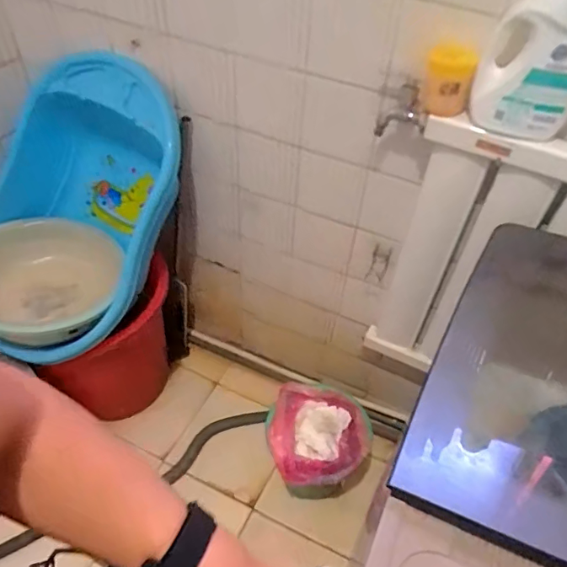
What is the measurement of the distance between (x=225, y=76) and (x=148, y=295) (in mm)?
603

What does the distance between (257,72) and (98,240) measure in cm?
68.6

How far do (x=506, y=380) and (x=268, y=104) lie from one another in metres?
0.77

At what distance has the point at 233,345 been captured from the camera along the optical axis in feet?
5.80

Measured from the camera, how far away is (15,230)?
1.37m

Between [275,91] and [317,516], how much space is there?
1.16 meters

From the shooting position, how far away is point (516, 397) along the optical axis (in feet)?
3.09

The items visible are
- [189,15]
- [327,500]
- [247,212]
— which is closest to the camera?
[189,15]

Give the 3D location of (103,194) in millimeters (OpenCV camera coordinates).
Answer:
(-507, -245, 1411)

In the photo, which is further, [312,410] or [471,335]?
[312,410]

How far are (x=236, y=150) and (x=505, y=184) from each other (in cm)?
60.0

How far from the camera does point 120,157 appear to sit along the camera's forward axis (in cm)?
135.4

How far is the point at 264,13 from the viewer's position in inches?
37.29

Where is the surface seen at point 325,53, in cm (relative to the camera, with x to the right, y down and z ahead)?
(8.4, -45.3, 101.3)

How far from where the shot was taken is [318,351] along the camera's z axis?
5.248 ft

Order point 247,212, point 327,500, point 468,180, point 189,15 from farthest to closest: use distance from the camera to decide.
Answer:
point 327,500
point 247,212
point 189,15
point 468,180

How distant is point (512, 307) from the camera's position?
91.1cm

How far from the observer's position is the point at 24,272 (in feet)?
4.58

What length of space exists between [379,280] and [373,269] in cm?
3.5

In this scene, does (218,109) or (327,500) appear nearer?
(218,109)

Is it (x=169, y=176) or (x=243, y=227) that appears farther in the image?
(x=243, y=227)

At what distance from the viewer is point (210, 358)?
71.47 inches

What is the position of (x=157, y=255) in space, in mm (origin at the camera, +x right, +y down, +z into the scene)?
(-330, -68, 1305)
